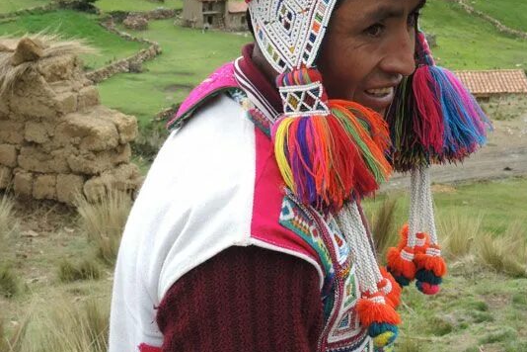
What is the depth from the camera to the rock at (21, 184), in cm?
1008.6
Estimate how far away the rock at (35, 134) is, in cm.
995.3
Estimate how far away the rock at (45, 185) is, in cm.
1002.3
